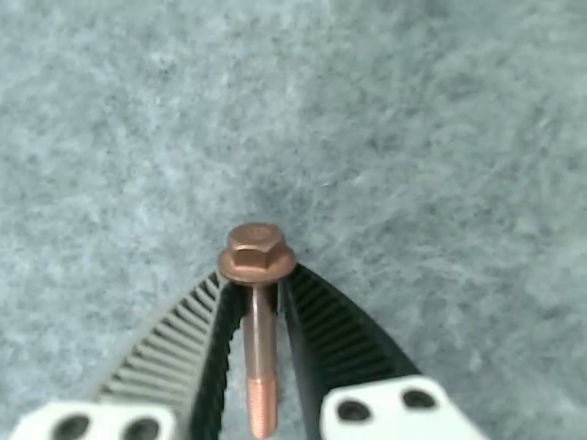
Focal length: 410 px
Prompt: What's the distance to the spot at pixel 277,104 from the camera position? Measure in inches.
Response: 4.8 in or so.

Prompt: What's the distance to the spot at pixel 323,208 from the camera position? Measure in inches.
Response: 5.1 in or so.

Prompt: What's the distance to the spot at pixel 527,366 from the camera position? Measure in inches.
Response: 5.6 in or so.

Prompt: What's the distance to the spot at pixel 58,89 from the camera position? Measure in inches.
Response: 4.7 in or so.

